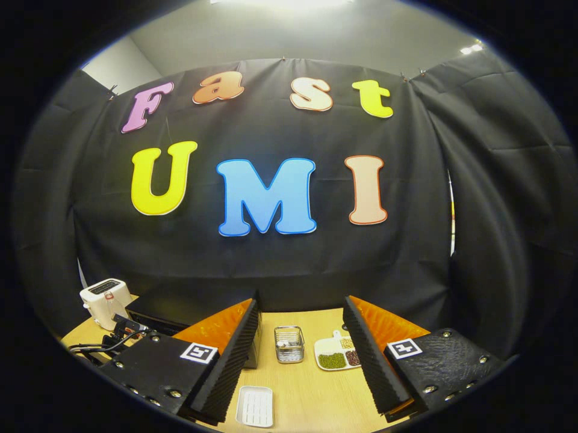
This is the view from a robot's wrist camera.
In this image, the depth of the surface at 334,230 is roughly 66cm.
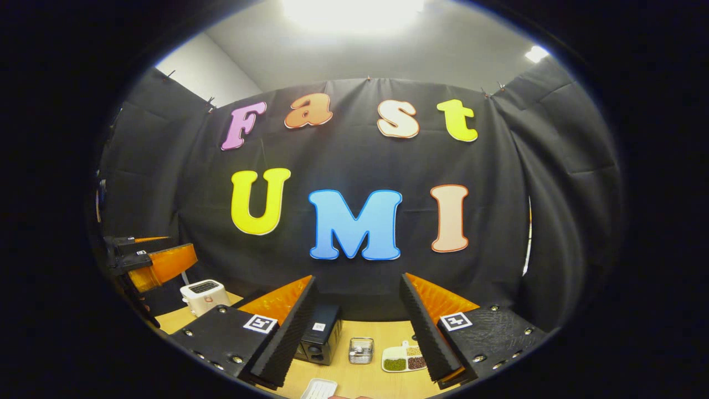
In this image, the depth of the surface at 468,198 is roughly 61cm.
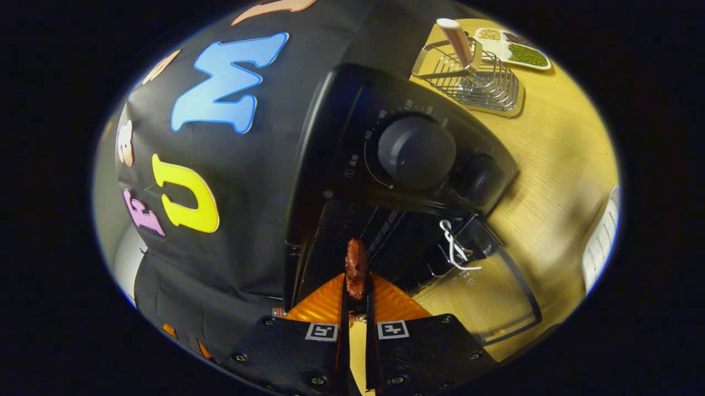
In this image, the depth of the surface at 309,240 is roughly 10cm.
